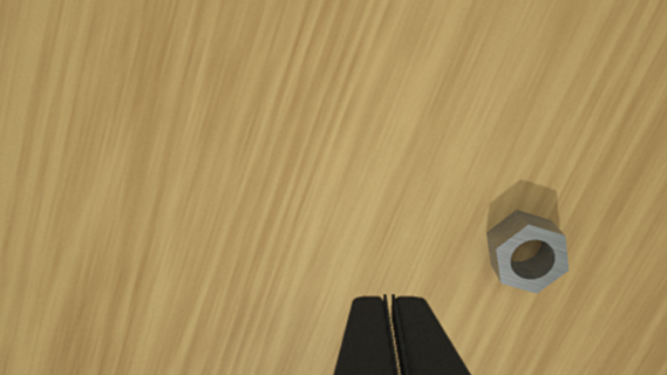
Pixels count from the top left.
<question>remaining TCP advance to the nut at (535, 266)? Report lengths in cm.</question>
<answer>9.4 cm</answer>
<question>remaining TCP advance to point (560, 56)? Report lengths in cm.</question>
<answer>9.9 cm</answer>
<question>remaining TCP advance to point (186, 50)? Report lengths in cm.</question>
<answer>9.8 cm</answer>
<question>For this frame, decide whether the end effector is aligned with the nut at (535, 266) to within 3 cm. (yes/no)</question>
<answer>No</answer>
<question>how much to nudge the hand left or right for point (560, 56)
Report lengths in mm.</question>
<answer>Right: 70 mm</answer>
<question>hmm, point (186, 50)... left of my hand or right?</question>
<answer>Left</answer>
